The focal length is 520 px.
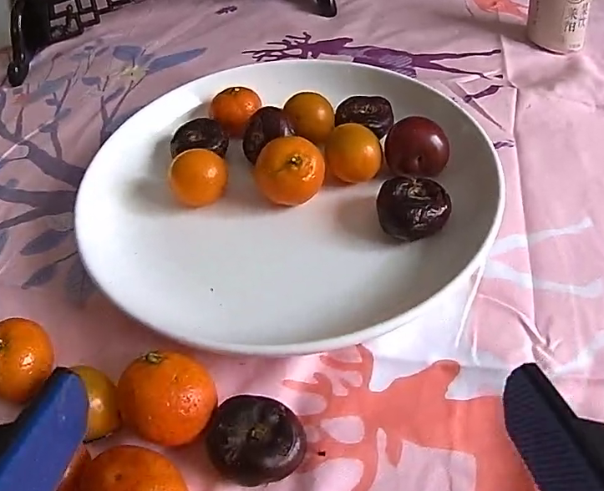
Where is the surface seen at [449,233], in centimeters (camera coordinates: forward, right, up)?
(27.7, 8.1, 0.6)

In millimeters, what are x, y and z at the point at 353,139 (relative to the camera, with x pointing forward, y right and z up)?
(304, 31, 64)

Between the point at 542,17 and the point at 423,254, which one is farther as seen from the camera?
the point at 542,17

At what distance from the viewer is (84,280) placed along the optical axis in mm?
292

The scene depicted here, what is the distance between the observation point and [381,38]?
0.477 metres

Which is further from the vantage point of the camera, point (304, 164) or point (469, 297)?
point (304, 164)

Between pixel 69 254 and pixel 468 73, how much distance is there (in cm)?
35.1

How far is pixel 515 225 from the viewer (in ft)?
0.954

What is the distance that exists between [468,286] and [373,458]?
0.353 feet

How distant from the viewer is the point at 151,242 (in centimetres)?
29.9

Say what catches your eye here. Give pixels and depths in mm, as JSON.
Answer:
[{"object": "dark fruit", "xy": [257, 439], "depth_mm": 200}, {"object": "white plate", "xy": [257, 291], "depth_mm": 271}, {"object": "drink can", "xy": [560, 5], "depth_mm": 411}]

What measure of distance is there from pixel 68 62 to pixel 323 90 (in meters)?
0.331

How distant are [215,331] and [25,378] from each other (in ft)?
0.332

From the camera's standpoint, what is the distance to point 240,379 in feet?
0.794

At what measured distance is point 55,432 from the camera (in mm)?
95

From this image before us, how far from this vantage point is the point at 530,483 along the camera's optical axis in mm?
188

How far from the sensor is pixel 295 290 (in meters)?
0.270

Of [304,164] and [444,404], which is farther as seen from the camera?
[304,164]
